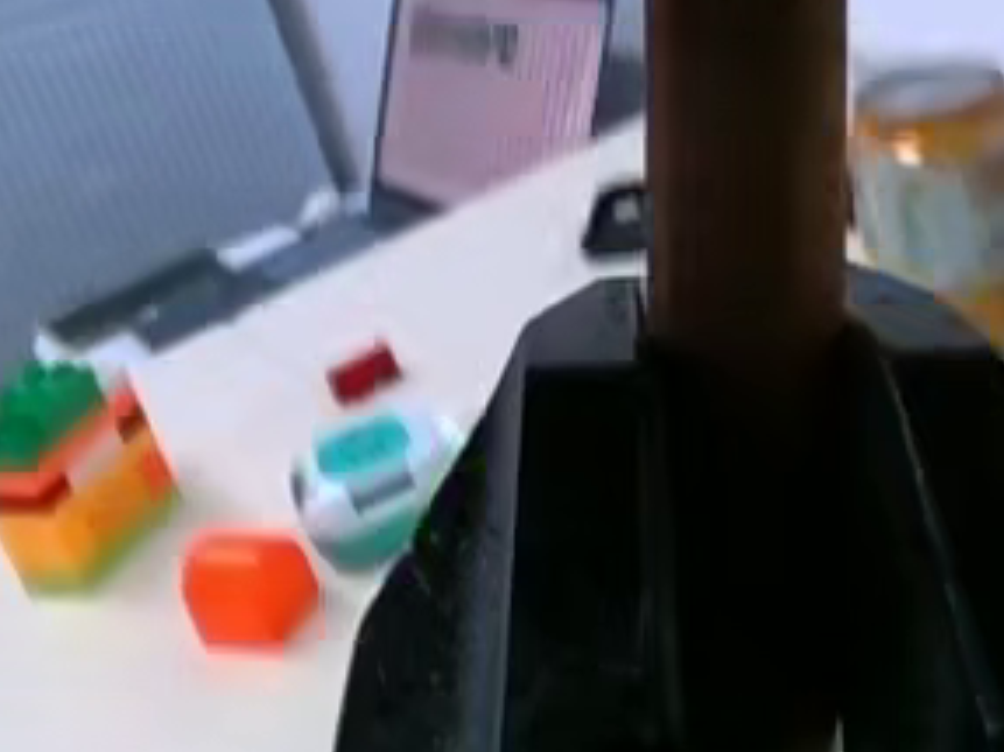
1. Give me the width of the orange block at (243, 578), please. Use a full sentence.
Edge to edge, the orange block at (243, 578) spans 4.8 centimeters.
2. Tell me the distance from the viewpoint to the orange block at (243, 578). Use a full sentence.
The orange block at (243, 578) is at a depth of 49.9 centimeters.
